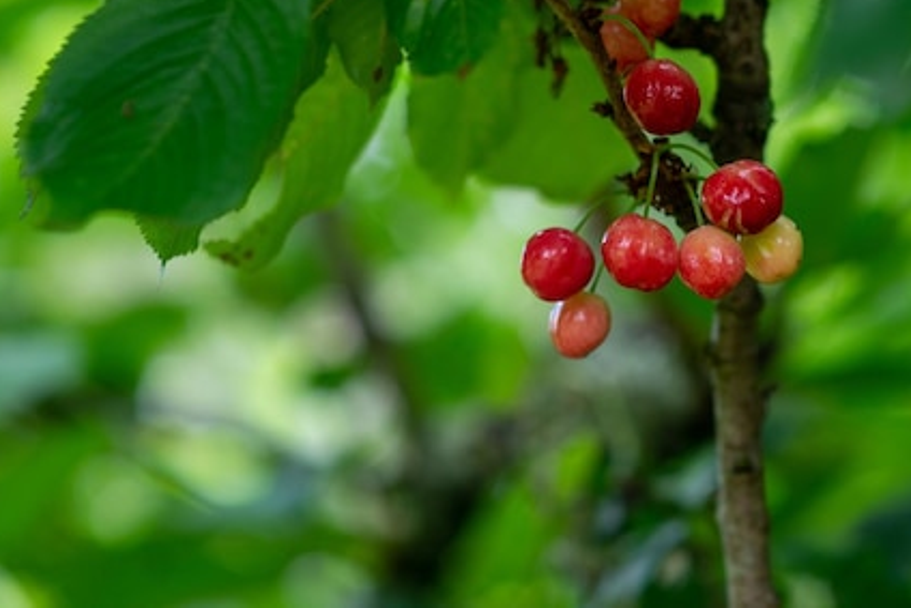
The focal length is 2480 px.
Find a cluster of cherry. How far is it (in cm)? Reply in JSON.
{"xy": [643, 237], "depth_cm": 60.4}
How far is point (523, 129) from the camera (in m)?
0.741
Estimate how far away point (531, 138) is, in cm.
74.3
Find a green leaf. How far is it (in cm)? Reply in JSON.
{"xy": [172, 84], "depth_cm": 55.3}
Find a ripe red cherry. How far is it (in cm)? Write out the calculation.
Location: (742, 196)
Opposite edges: (701, 200), (783, 194)
Size in the image = sqrt((783 - 701)^2 + (200 - 194)^2) = 82 px
True size: about 2.0 cm
Depth = focal length * true size / size in the image = 2480 * 2.0 / 82 = 60.5 cm
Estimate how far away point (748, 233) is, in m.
0.600
